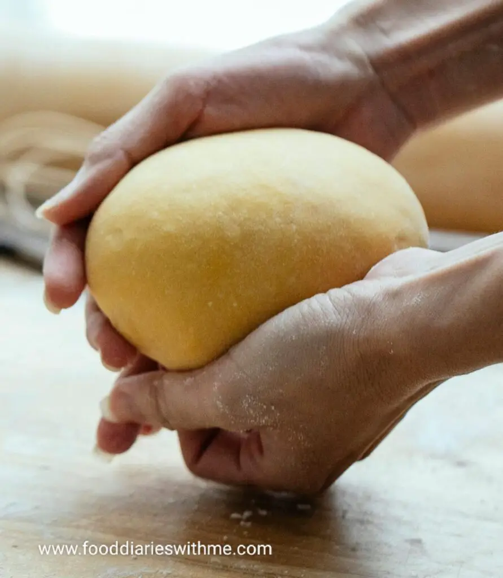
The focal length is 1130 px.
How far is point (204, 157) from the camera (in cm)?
46.5
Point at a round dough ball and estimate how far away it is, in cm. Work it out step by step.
Location: (240, 235)
Endpoints: (90, 288), (405, 182)
Size in the image = √((405 − 90)² + (288 − 182)²) = 332 px
Actual size ≈ 13.2 cm
Distance = focal length × actual size / size in the image = 1130 × 13.2 / 332 = 44.9 cm
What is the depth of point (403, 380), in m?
0.413
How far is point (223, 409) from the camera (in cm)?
44.6
